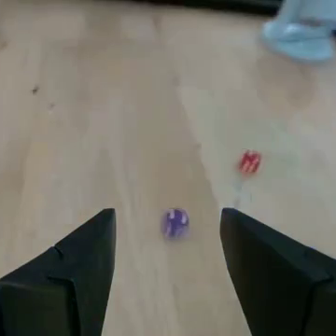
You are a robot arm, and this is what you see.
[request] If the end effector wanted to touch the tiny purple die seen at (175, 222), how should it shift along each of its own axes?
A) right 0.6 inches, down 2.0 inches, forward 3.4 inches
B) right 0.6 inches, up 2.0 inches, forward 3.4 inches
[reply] A) right 0.6 inches, down 2.0 inches, forward 3.4 inches
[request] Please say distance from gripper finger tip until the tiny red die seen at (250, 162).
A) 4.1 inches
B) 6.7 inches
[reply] B) 6.7 inches
